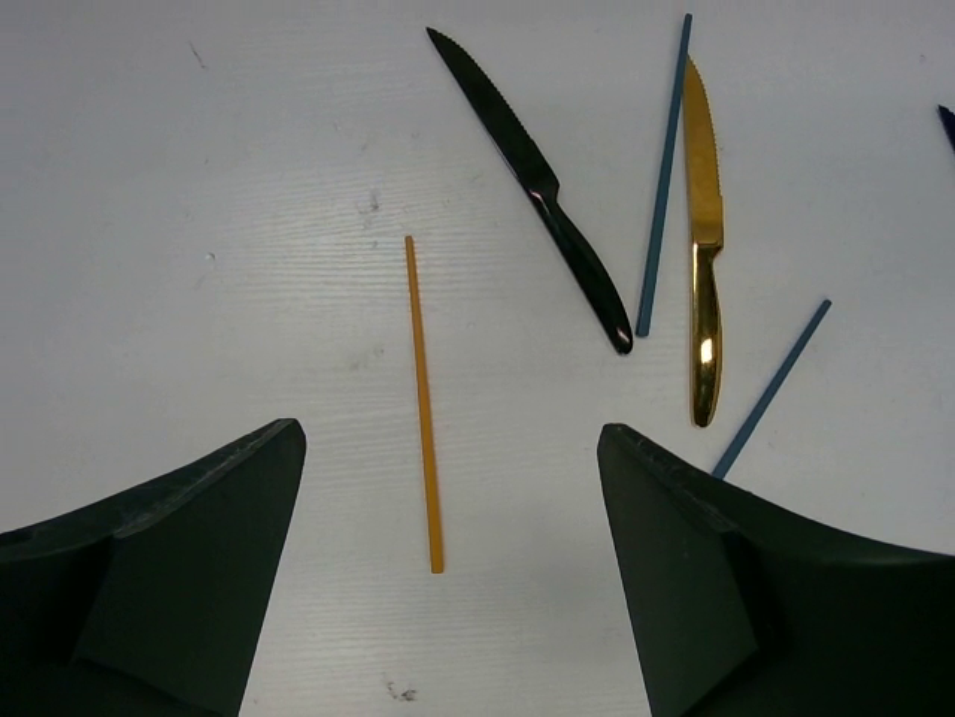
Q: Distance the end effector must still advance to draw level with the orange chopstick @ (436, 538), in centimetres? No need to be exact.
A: ~5 centimetres.
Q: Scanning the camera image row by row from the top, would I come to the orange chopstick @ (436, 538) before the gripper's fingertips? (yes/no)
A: No.
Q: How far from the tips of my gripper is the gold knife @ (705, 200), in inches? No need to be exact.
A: ~10 inches.
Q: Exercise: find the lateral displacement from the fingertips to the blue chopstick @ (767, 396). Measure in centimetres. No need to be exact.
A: Right by 17 centimetres.
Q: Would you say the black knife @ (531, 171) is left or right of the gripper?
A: Right.
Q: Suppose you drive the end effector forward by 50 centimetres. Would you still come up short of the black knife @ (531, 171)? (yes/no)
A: No.
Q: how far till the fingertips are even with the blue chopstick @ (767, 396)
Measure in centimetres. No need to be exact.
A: ~12 centimetres.
